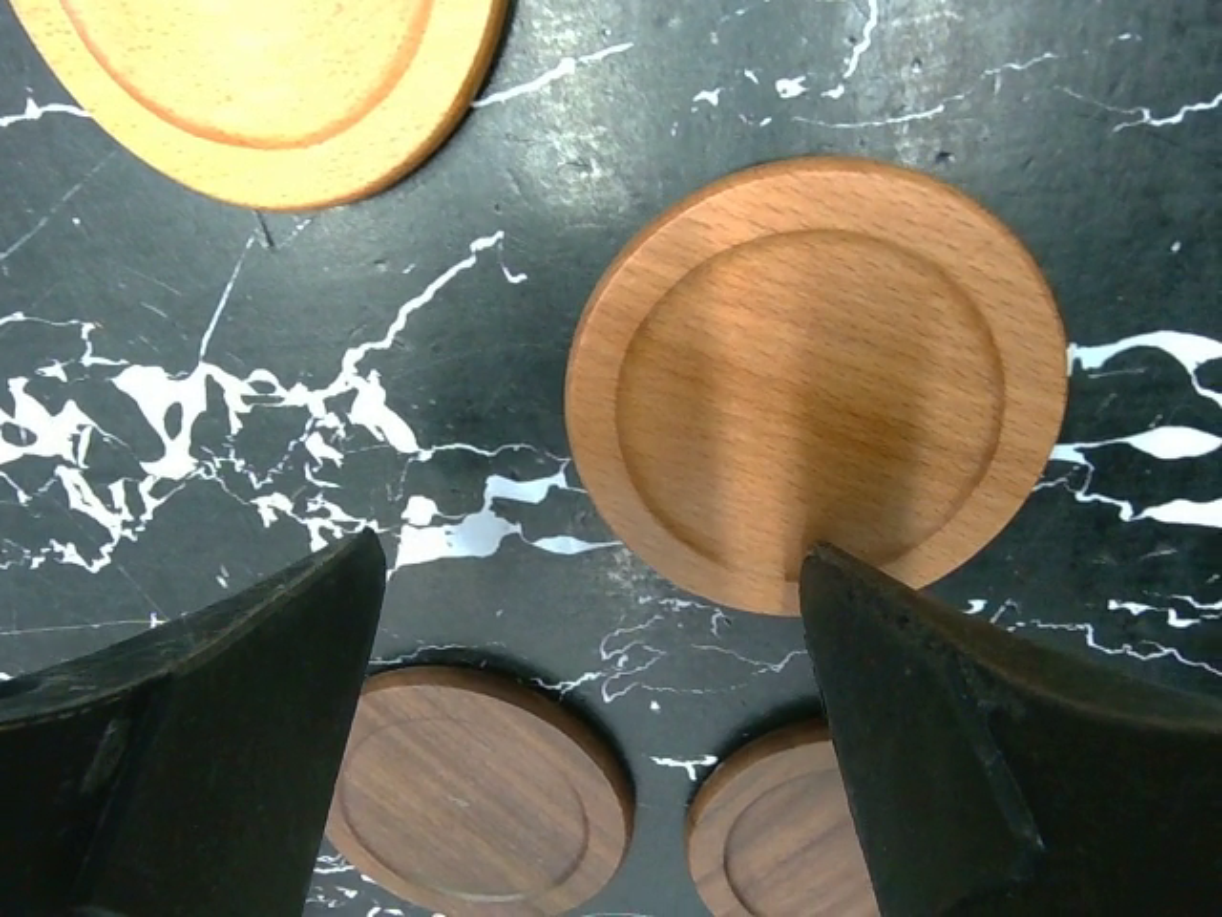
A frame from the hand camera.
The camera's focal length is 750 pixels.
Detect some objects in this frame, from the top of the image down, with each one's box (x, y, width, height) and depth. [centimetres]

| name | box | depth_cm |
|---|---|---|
| round wooden coaster | [13, 0, 495, 210] | 13.0 |
| round wooden coaster | [565, 159, 502, 456] | 13.2 |
| round wooden coaster | [327, 667, 305, 250] | 19.5 |
| round wooden coaster | [687, 724, 191, 193] | 18.5 |

